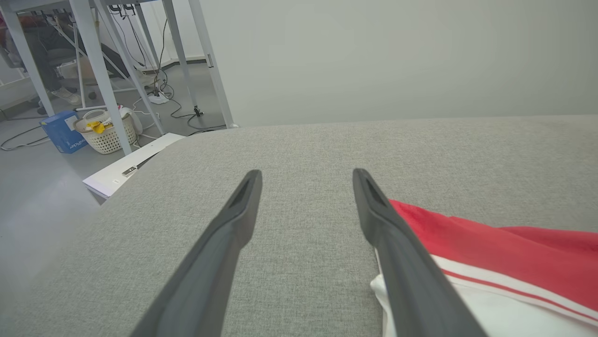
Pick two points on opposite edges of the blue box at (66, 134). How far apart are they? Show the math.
Real size ≈ 19.4 cm
Edges: (56, 114), (74, 151)
Apparent size = √((74 − 56)² + (151 − 114)²) = 41 px
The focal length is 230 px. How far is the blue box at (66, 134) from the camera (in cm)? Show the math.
Depth = focal length × real size / apparent size = 230 × 19.4 / 41 = 108.8 cm
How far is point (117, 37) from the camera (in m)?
0.959
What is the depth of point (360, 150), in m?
0.309
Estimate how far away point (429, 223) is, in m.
0.193
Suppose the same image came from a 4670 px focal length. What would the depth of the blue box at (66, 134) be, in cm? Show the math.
Depth = focal length × real size / apparent size = 4670 × 19.4 / 41 = 2209.7 cm
